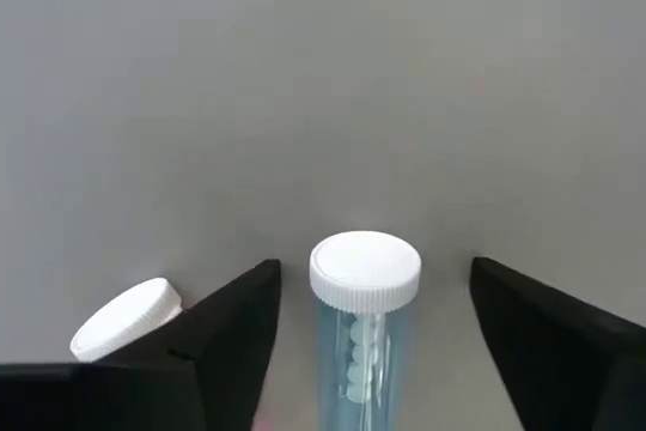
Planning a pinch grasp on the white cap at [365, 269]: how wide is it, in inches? approx. 1.0 in
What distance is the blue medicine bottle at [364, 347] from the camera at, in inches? approx. 4.0 in
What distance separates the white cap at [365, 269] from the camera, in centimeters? approx. 8.7 cm
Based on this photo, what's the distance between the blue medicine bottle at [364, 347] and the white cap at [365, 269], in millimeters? approx. 26 mm
